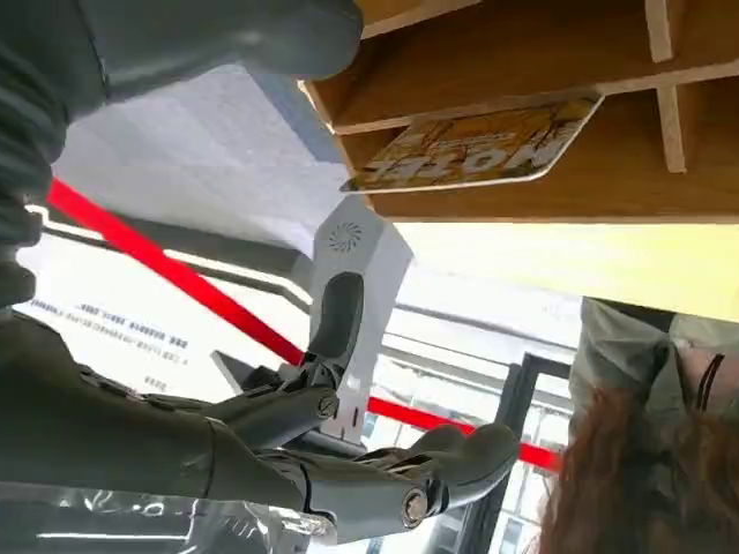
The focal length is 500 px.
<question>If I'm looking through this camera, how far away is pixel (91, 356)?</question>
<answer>3.260 m</answer>
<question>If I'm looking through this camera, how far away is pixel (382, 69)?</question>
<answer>0.158 m</answer>
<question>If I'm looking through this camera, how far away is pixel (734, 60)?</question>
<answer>0.089 m</answer>
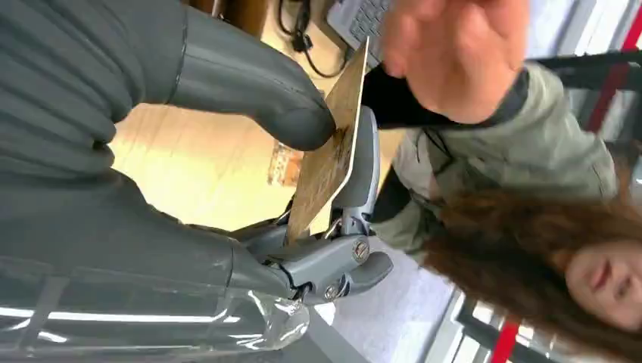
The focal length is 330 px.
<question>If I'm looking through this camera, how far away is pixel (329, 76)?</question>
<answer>0.434 m</answer>
